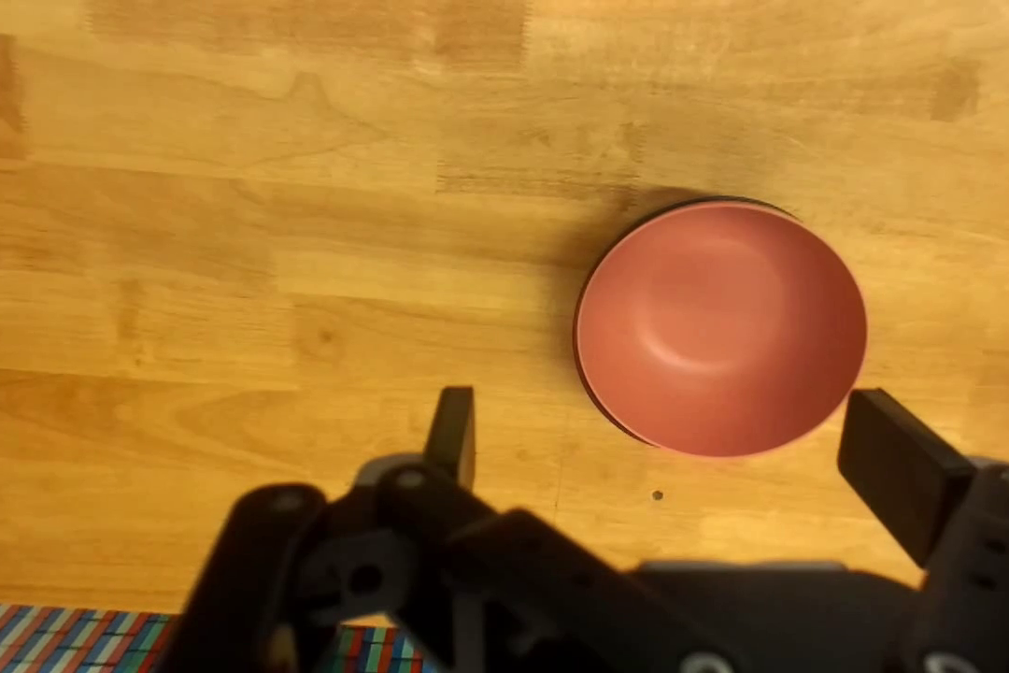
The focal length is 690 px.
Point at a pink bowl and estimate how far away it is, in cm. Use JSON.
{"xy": [722, 328], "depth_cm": 50.5}
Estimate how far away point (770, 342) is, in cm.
50.6
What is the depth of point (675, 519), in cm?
56.6
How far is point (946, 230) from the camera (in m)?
0.482
